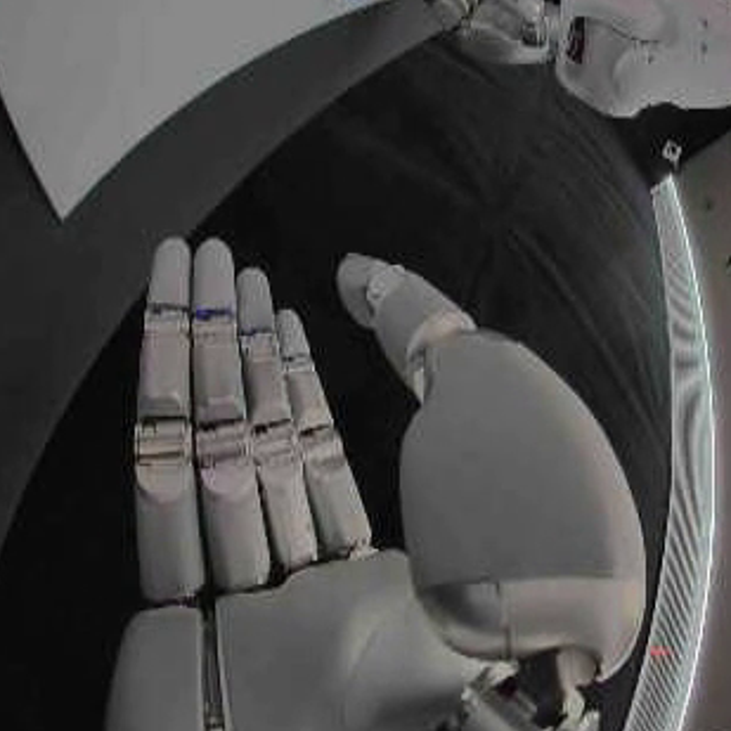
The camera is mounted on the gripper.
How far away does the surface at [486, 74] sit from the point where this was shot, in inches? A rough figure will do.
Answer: 45 inches
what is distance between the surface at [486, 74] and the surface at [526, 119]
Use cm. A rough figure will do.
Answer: 25 centimeters
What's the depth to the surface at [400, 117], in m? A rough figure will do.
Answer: 0.89 meters
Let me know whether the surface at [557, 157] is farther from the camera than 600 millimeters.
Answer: yes
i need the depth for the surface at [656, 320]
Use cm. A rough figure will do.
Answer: 148 centimeters
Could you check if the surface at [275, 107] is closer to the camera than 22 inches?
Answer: yes
